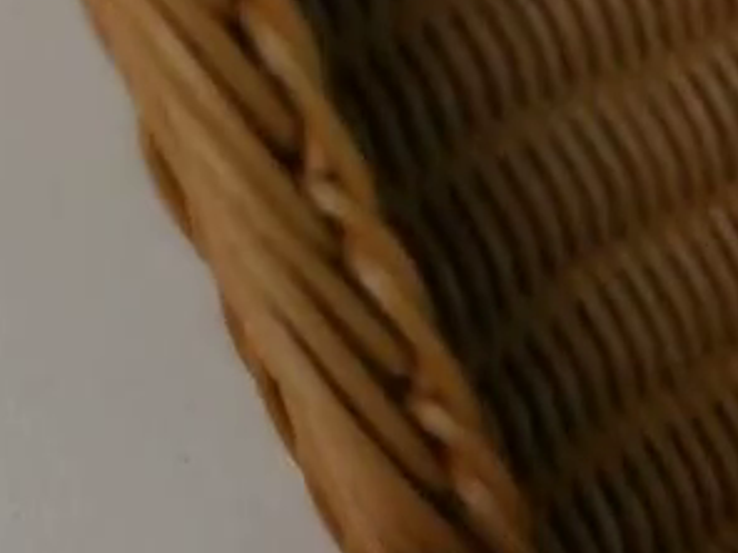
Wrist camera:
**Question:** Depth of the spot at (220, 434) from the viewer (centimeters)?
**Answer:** 22.0 cm

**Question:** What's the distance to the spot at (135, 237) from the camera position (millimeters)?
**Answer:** 219 mm

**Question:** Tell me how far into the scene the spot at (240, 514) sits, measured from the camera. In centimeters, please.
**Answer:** 22.0 cm

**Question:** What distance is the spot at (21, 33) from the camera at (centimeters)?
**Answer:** 21.5 cm

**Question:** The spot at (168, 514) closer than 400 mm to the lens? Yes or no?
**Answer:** yes

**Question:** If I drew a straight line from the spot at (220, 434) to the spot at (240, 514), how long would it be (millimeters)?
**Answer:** 12 mm

